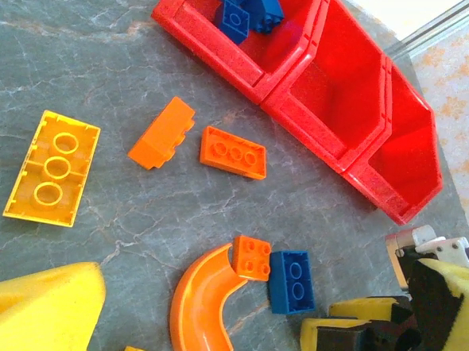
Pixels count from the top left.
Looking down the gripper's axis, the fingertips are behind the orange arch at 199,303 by 3.0 in.
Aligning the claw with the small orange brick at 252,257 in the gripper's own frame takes 0.1 in left and 4.3 in down.
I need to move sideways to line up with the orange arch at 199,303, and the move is 1.4 in left.
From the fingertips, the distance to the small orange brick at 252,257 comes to 6.5 in.
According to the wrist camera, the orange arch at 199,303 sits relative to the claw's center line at 4.1 in down.
